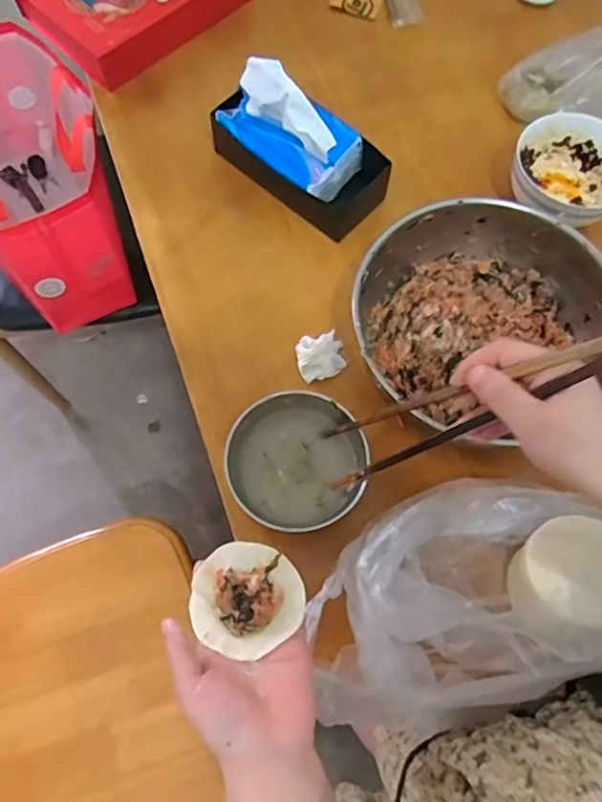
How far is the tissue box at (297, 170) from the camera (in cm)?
58.2
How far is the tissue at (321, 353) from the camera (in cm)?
53.7
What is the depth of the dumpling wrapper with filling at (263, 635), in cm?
39.1
